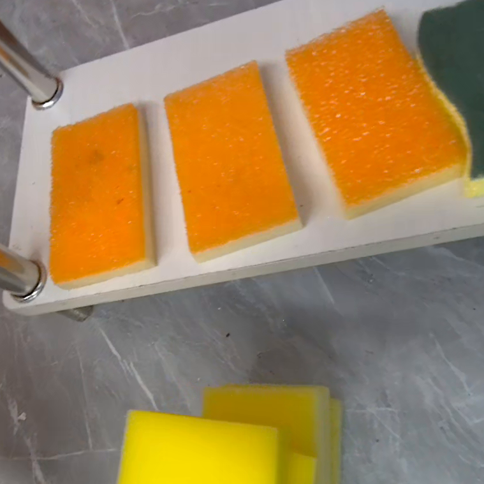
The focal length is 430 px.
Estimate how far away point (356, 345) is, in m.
0.301
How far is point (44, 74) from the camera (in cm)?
35.3
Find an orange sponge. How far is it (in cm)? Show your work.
Location: (394, 147)
Edge pixels: (315, 134), (429, 89)
Apparent span = sqrt((429 - 315)^2 + (134 - 89)^2) = 123 px
Real span ≈ 6.8 cm
Depth = focal length * real span / apparent span = 430 * 6.8 / 123 = 23.8 cm
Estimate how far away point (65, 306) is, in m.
0.307
